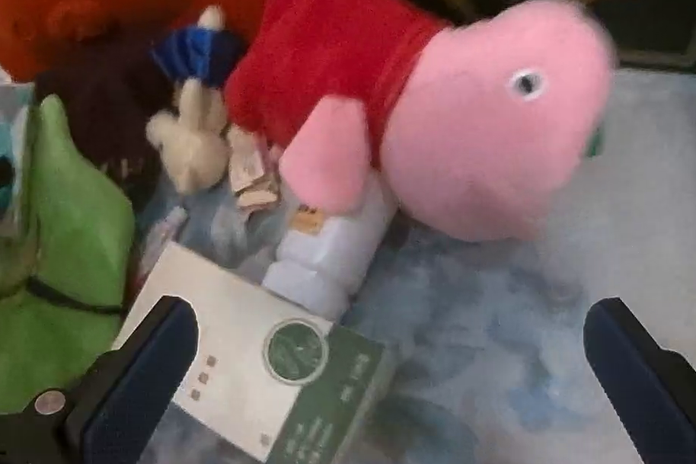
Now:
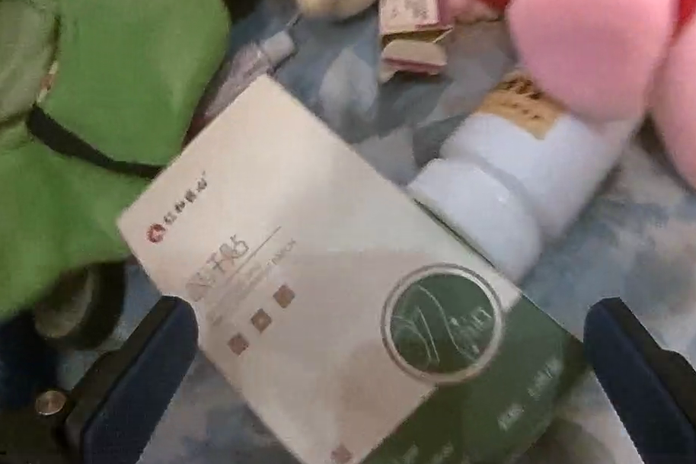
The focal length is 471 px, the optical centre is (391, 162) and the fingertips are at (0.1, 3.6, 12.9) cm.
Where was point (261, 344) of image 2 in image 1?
[207, 390]
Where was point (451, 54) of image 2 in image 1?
[280, 191]
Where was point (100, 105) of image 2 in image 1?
[71, 271]
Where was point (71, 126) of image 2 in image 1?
[56, 287]
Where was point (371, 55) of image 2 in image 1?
[234, 205]
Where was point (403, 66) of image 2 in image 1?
[252, 208]
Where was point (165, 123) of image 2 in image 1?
[112, 277]
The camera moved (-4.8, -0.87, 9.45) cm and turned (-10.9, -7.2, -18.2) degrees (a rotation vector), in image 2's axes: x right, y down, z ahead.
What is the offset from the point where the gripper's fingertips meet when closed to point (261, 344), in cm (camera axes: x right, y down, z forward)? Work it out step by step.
In image 1: (207, 390)
Lens distortion: too large to triangulate
Estimated depth ~ 11.6 cm
Right of the camera ~ -3.5 cm
Down from the camera ~ 4.9 cm
Offset = (right, down, depth) - fingertips = (-3.5, 4.9, 11.6) - (0.1, 3.6, 12.9) = (-3.6, 1.3, -1.3) cm
Would closing now pinch that exact spot? maybe
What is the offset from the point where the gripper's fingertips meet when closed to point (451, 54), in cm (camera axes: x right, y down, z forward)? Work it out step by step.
In image 1: (280, 191)
Lens distortion: small
Corrected for the turn = (280, 191) rotated by (10.9, 7.2, 18.2) degrees = (350, 76)
Disparity in x = 350 - 451 = -101 px
Pixels from centre = 350 - 391 = -41 px
Depth = (focal length * move right - pixels from centre * move ahead) / disparity = (471 * (-4.8) - (-41) * 9.45) / (-101) = (-2260.8 - (-387.45)) / (-101) = -1873.35 / (-101) = 18.5 cm
Right of the camera = (x - centre x) * depth / focal length = (451 - 391) * 18.5 / 471 = 2.4 cm
Down from the camera = (y - centre y) * depth / focal length = (54 - 162) * 18.5 / 471 = -4.2 cm
Offset = (right, down, depth) - fingertips = (2.4, -4.2, 18.5) - (0.1, 3.6, 12.9) = (2.3, -7.8, 5.6) cm
Would closing now pinch that exact spot? no
